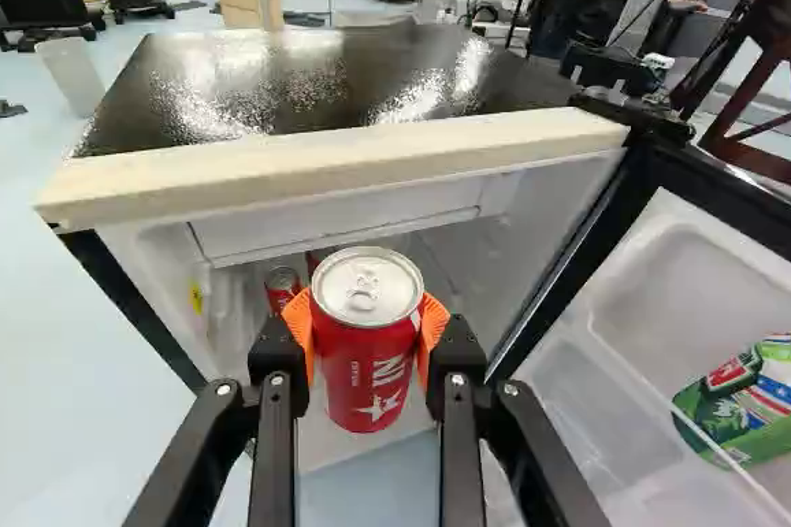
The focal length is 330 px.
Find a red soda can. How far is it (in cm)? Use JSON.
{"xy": [282, 281], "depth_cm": 52.7}
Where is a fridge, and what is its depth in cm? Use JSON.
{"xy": [678, 260], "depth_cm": 26.9}
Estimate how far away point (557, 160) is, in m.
0.280
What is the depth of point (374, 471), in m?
0.767
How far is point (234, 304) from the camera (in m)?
0.489
